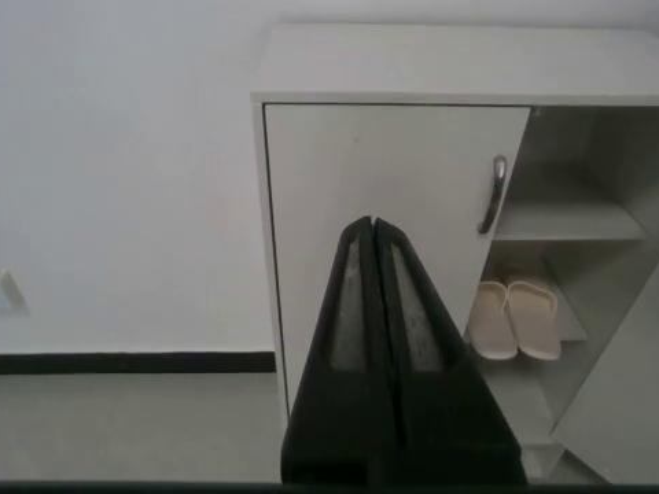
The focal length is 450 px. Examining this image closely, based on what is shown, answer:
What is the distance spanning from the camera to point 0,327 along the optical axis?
0.87 m

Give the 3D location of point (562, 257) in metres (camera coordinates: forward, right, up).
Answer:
(0.733, 0.384, -0.017)

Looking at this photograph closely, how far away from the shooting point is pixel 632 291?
1.824 ft

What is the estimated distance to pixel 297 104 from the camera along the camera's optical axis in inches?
13.79

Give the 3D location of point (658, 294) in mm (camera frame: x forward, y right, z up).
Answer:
(504, 377, -54)

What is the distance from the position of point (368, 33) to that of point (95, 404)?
85.9 centimetres

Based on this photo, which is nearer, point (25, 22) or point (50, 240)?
point (25, 22)

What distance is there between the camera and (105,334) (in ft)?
2.90

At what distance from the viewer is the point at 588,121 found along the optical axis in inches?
25.46

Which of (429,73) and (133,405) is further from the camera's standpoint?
(133,405)

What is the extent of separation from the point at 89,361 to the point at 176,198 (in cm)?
45.9

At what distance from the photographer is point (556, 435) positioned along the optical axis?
0.72 metres

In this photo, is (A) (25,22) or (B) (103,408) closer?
(A) (25,22)

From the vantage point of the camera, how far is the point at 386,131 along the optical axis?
14.50 inches

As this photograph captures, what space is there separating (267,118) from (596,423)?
0.64m

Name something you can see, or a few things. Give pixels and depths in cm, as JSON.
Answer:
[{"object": "cream slippers", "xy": [519, 314], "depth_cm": 67.3}]

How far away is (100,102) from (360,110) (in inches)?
16.68

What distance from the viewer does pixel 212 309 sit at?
85.2cm
